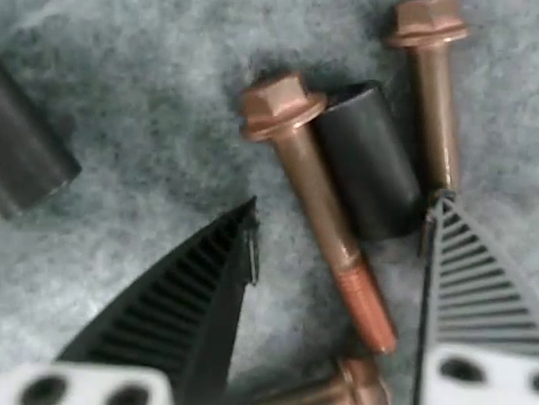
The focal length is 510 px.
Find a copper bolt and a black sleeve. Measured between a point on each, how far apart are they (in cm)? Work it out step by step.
Copper bolt: pixel (313, 193), depth ≈ 11.8 cm
Black sleeve: pixel (370, 162), depth ≈ 11.5 cm
Offset across the image ≈ 1.5 cm
Depth offset = 11.8 - 11.5 = 0.3 cm
Distance = sqrt(offset across the image^2 + depth offset^2) = sqrt(1.5^2 + 0.3^2) = 1.5 cm
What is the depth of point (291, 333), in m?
0.13
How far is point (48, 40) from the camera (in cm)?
11.1
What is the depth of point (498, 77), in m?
0.13
